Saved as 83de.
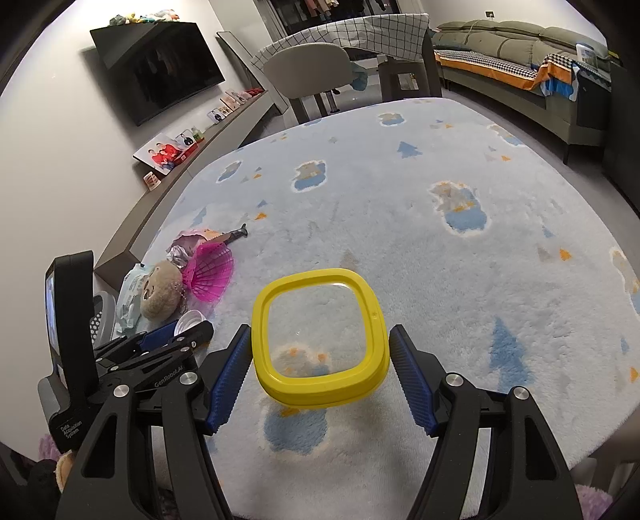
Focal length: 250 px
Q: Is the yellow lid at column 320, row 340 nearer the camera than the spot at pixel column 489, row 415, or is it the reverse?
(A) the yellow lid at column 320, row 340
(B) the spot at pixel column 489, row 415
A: (B) the spot at pixel column 489, row 415
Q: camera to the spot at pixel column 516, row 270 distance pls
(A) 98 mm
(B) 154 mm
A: (B) 154 mm
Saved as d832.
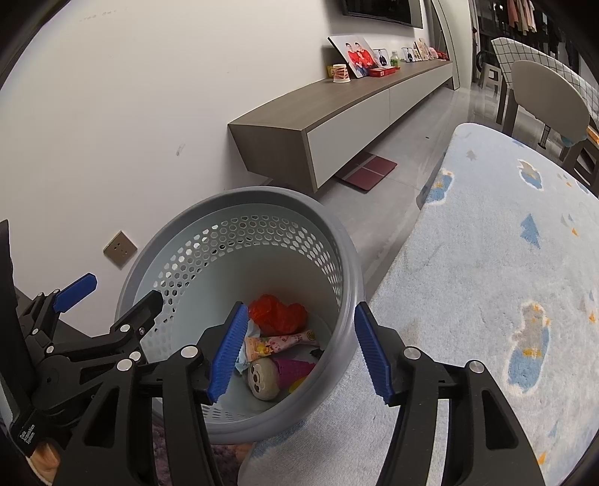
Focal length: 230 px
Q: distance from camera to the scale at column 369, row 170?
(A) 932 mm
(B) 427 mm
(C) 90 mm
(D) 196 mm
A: (A) 932 mm
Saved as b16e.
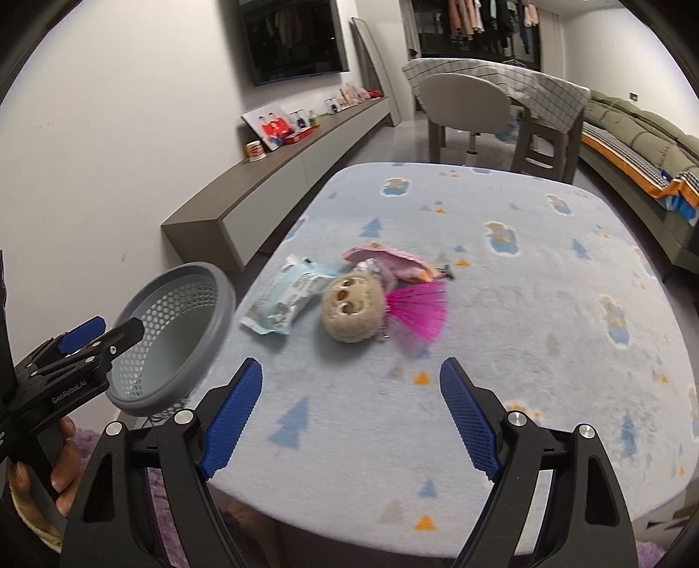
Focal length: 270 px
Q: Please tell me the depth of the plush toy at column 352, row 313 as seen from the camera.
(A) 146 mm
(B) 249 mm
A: (B) 249 mm
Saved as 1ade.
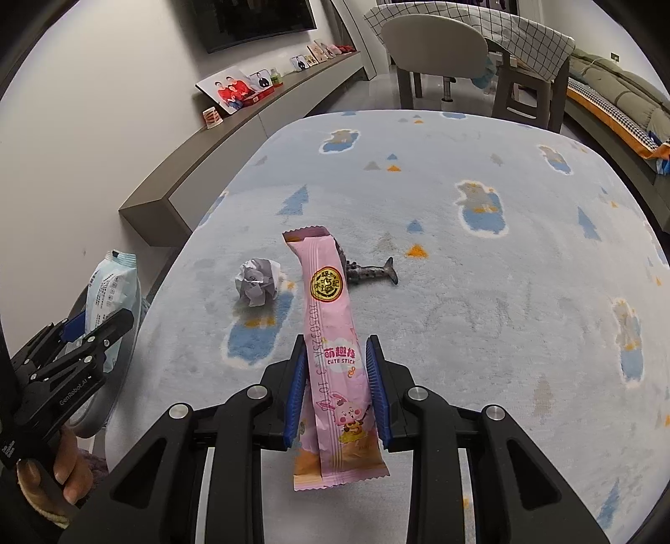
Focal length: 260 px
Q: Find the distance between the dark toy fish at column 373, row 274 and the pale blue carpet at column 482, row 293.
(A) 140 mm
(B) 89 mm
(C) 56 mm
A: (B) 89 mm
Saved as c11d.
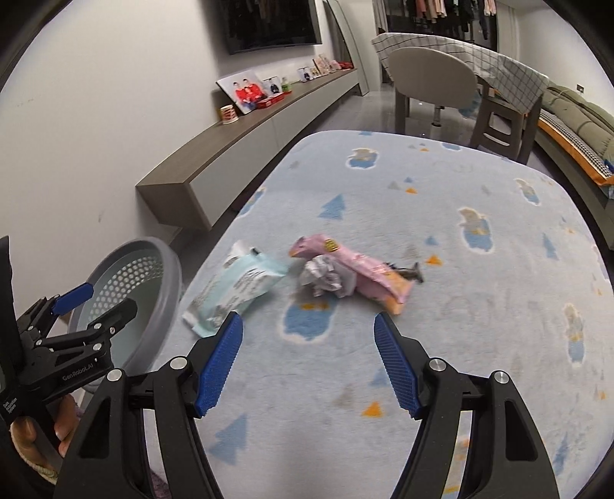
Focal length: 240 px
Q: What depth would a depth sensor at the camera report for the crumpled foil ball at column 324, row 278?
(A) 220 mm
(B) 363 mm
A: (A) 220 mm
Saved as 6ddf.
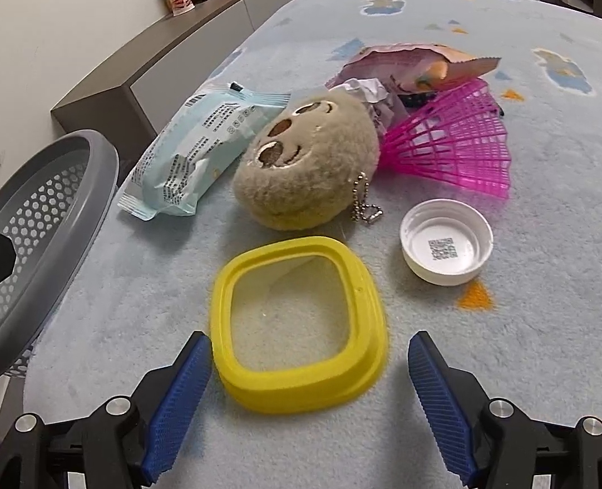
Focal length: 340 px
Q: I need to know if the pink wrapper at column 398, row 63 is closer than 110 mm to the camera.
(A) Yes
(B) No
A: (B) No
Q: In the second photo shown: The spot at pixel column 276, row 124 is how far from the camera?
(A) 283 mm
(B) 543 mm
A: (B) 543 mm
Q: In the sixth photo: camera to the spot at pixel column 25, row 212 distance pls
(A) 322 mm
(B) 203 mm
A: (A) 322 mm
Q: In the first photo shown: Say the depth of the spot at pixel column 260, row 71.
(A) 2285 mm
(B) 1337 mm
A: (A) 2285 mm
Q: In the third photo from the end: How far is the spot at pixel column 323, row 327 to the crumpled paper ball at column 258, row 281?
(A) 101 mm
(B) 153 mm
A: (A) 101 mm
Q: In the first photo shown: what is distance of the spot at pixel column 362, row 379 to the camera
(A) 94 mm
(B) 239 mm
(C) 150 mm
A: (A) 94 mm
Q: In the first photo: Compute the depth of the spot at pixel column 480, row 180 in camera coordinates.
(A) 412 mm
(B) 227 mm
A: (B) 227 mm
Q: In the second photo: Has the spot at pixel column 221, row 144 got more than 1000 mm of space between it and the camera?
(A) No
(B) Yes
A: (A) No
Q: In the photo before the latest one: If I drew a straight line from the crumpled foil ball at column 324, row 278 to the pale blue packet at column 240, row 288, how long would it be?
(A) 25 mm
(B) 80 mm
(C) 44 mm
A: (B) 80 mm
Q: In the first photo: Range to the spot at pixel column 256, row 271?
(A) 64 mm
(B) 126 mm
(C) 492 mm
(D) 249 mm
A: (D) 249 mm
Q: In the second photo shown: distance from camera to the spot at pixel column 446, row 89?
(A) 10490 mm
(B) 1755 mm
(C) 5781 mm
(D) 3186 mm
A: (B) 1755 mm
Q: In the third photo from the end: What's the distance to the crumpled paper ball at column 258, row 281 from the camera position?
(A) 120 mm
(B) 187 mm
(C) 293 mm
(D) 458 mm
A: (B) 187 mm
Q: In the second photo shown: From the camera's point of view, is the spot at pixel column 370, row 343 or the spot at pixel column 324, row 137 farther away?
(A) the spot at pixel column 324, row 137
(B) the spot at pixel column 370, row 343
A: (A) the spot at pixel column 324, row 137
